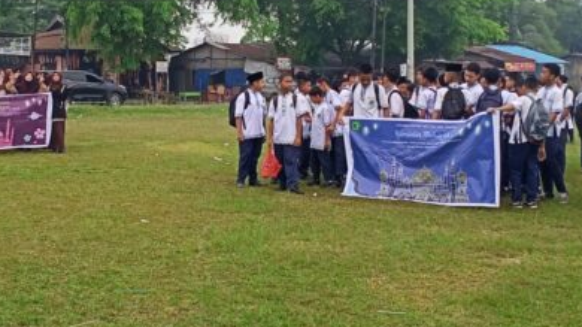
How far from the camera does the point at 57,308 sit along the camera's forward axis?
19.8 ft

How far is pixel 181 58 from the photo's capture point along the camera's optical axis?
160 feet

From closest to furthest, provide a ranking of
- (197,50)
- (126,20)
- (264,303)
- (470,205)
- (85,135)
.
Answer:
(264,303), (470,205), (85,135), (126,20), (197,50)

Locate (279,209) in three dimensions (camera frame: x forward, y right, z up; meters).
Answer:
(10.42, -0.14, -0.55)

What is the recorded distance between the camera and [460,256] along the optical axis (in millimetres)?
8103

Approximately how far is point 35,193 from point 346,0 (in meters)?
31.9

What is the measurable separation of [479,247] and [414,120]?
318 cm

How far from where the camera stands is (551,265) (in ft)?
25.7

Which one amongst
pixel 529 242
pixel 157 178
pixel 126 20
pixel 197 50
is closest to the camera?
pixel 529 242

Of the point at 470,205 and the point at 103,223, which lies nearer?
the point at 103,223

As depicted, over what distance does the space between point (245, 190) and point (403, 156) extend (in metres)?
2.23

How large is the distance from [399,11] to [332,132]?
30.3 metres

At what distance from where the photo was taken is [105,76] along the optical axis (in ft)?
140

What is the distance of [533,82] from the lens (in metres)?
11.4

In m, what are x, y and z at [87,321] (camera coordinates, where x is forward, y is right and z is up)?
(5.74, -1.35, -1.05)

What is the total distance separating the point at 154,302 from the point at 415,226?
13.4 feet

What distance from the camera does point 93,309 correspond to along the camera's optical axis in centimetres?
602

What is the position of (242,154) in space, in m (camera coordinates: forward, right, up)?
(12.52, -0.70, 0.13)

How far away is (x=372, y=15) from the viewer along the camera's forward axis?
41.7 meters

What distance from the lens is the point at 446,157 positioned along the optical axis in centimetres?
1120

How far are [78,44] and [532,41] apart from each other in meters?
36.5

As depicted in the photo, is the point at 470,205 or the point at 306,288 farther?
the point at 470,205

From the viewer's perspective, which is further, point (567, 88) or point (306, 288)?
point (567, 88)
